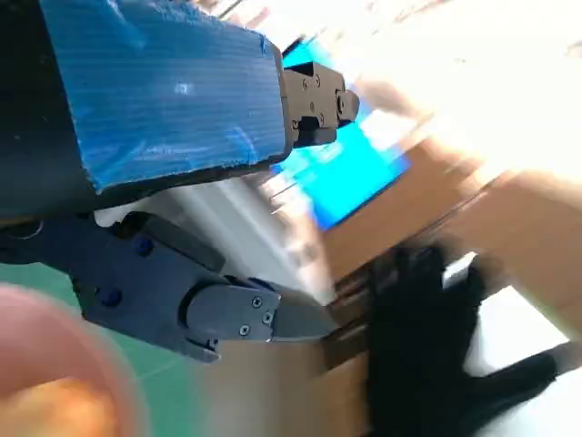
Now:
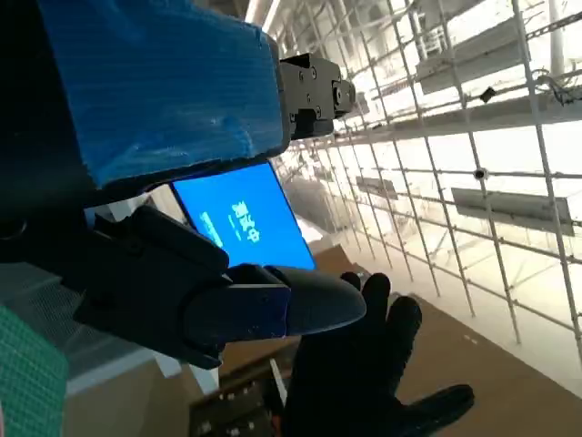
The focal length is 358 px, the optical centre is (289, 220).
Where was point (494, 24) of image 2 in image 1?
out of view
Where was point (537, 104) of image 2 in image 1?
out of view
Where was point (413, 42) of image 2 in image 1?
out of view
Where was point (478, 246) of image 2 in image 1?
out of view
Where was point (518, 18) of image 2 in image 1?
out of view
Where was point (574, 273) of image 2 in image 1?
out of view
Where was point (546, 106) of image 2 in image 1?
out of view
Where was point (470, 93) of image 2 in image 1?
out of view
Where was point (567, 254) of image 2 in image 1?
out of view
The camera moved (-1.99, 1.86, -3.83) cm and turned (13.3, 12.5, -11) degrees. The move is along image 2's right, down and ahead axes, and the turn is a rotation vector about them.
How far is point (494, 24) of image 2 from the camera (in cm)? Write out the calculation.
Match in image 1: out of view, so can't triangulate
Estimated depth: about 236.7 cm
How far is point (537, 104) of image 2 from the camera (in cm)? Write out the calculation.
Match in image 1: out of view, so can't triangulate
Estimated depth: about 227.0 cm
